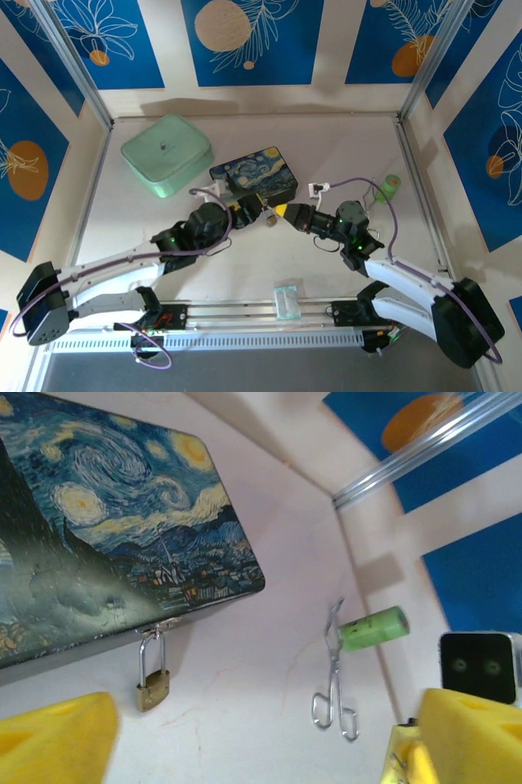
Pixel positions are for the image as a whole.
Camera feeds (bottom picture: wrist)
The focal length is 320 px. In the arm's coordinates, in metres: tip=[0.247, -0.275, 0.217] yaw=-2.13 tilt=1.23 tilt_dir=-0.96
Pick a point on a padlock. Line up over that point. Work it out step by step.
Padlock: pixel (153, 688)
Going straight down, the gripper lands at: (41, 763)
Error right in the picture ≈ 0.056 m
Error up in the picture ≈ 0.057 m
Picture right, in the arm's axes = (cos(yaw), sin(yaw)) = (cos(-2.13), sin(-2.13)) = (-0.531, -0.848)
Picture up, in the arm's axes = (-sin(yaw), cos(yaw)) = (0.848, -0.531)
Move = error right · picture right + error up · picture up = 0.056 · (-0.531, -0.848) + 0.057 · (0.848, -0.531) = (0.019, -0.078) m
Goal = tip + move = (0.247, -0.275) + (0.019, -0.078) = (0.266, -0.353) m
Distance to move = √(0.019² + (-0.078)²) = 0.080 m
Already lined up (within 0.02 m)? 0.080 ≥ 0.02, so no
